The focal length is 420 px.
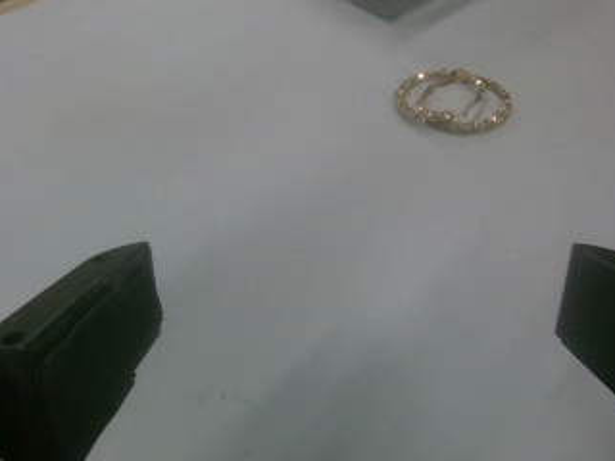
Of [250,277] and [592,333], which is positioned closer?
[592,333]

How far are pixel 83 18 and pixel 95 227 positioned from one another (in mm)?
215

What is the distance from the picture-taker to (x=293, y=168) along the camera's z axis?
0.637 feet

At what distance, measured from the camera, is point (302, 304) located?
154 millimetres

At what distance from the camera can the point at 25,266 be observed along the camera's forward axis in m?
0.18

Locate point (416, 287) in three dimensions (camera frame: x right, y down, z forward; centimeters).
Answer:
(4.0, 2.1, 15.2)

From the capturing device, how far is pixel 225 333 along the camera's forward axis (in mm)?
152

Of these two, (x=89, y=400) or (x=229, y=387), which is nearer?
(x=89, y=400)

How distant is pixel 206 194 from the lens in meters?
0.19

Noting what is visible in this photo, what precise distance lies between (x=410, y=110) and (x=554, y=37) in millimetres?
98

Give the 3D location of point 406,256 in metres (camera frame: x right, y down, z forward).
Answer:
(0.038, 0.010, 0.160)

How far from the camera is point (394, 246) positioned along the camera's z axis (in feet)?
0.53

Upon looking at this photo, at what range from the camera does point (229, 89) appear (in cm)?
23.8

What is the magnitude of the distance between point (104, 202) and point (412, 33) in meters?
0.19

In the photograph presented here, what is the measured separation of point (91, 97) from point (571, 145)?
0.26 meters

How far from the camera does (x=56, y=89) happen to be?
0.26 metres

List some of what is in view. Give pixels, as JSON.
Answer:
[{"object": "bracelet", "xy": [454, 98]}]

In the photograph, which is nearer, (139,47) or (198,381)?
(198,381)
